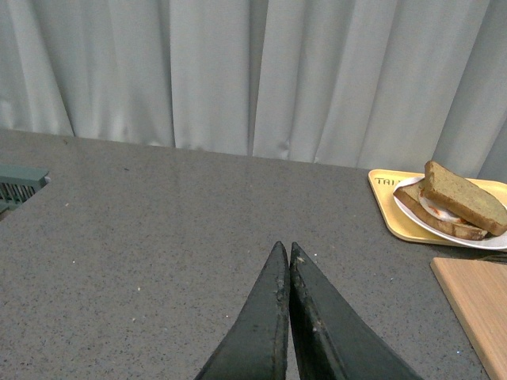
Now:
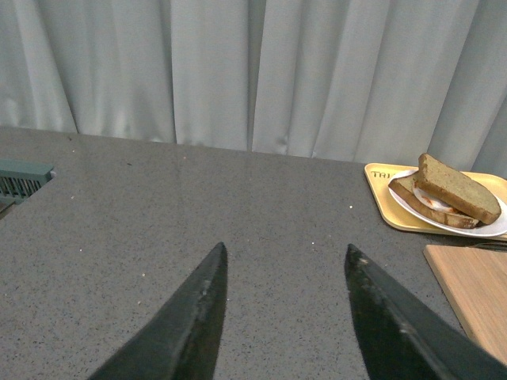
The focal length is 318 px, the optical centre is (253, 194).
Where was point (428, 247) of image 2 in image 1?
[435, 259]
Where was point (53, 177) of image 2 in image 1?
[47, 183]
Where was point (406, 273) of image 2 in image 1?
[413, 287]
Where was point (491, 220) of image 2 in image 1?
[500, 231]
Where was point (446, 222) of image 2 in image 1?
[454, 233]
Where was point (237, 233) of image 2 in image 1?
[237, 244]
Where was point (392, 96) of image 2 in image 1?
[397, 100]
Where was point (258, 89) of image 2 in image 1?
[259, 92]
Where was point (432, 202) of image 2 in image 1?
[439, 212]
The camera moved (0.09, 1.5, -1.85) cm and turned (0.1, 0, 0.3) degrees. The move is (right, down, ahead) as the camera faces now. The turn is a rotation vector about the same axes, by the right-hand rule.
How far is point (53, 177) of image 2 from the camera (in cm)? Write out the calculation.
In image 1: (47, 183)
Lens distortion: small
Corrected for the turn = (47, 183) rotated by (-0.1, 0, -0.3) degrees = (47, 185)
Parallax in y = 185 - 177 = 8 px, too small to triangulate
Depth: about 63.1 cm
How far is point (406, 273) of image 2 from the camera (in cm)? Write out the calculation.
In image 1: (413, 287)
Lens distortion: small
Corrected for the turn = (413, 287) rotated by (-0.1, 0, -0.3) degrees = (414, 287)
Parallax in y = 287 - 273 = 14 px
Pixels from centre = 287 - 194 = 93 px
Depth = (focal length * move down - pixels from centre * move ahead) / parallax = (318 * 1.5 - 93 * (-1.85)) / 14 = (477 - (-172.05)) / 14 = 649.05 / 14 = 46.4 cm
